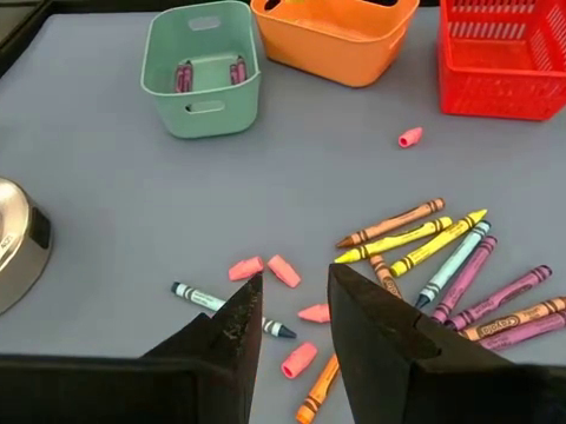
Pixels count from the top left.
How far into the scene is the small teal plastic bin located at (198, 64), counting from the camera? Report lengths in cm. Answer in JSON.
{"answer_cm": 43.2}
Of the surface at (289, 105) and the surface at (473, 210), is the latter farther from the camera? Answer in JSON.
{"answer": false}
Report the depth value at the surface at (537, 38). Report lengths in cm. Answer in JSON.
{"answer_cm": 40.8}
Along the viewing direction, how far away is the surface at (541, 324)? Report lengths in cm. Answer in JSON.
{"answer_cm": 24.3}
If I'm looking through this camera, how far away is the surface at (172, 270)? Report lengths in cm. Answer in JSON.
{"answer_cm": 27.9}
Estimate the camera's range to the surface at (204, 307). Report lengths in cm. Answer in JSON.
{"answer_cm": 26.1}
